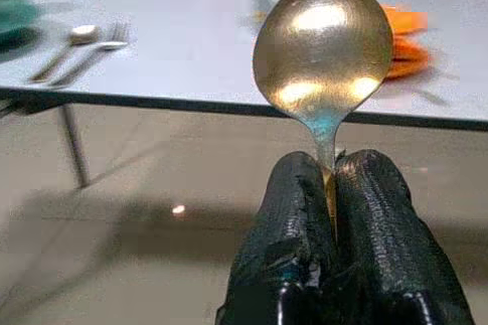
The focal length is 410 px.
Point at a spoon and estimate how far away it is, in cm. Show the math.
Location: (322, 51)
Opposite edges: (253, 64), (360, 104)
Span in the image = √((360 - 253)² + (104 - 64)²) = 114 px
True span ≈ 3.4 cm
Distance from the camera = focal length × true span / span in the image = 410 × 3.4 / 114 = 12.2 cm
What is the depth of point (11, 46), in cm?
54.1
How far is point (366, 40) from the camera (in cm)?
11.7
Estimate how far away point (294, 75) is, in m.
0.12
